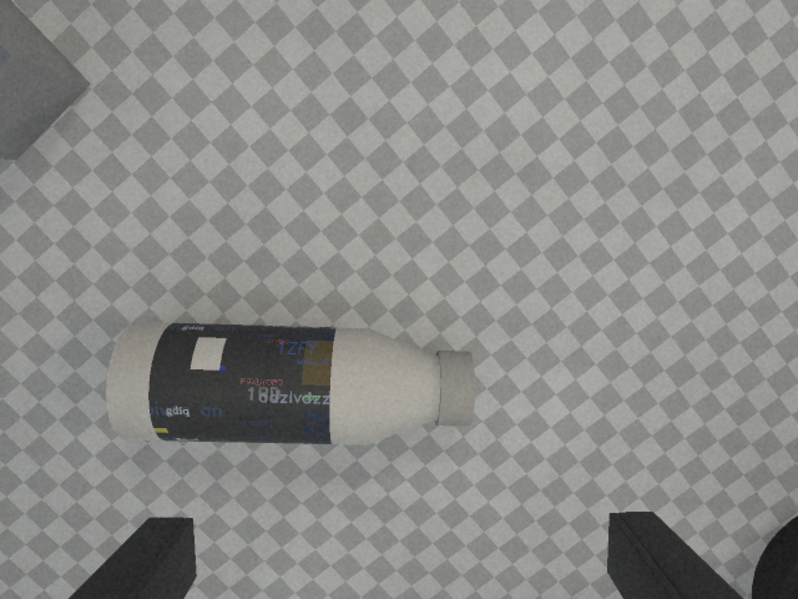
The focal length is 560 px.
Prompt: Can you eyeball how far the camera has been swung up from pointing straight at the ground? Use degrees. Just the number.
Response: 11

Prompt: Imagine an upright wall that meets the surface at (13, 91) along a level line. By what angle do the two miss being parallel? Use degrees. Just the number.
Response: 0

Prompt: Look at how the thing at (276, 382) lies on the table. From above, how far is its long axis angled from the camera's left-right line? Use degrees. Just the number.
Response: 2

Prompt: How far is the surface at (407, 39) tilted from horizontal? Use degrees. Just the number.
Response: 0

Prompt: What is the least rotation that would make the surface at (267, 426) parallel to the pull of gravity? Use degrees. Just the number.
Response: 67

